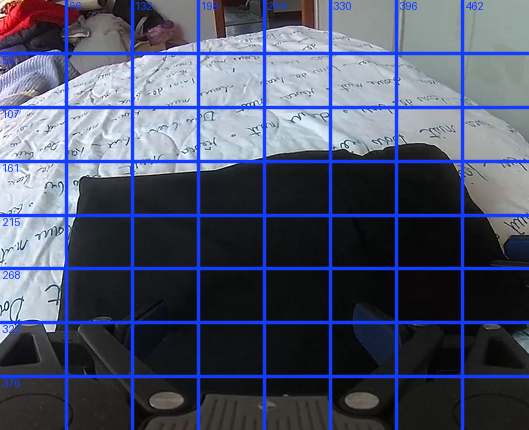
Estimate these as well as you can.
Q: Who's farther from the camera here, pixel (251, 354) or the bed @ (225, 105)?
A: The bed @ (225, 105)
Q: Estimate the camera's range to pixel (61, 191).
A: 28.1 cm
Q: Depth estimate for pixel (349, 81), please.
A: 39.4 cm
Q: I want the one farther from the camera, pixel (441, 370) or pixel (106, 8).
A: Pixel (106, 8)
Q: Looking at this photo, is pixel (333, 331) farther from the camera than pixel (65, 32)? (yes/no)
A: No
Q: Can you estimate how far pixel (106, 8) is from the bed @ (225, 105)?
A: 228.9 cm
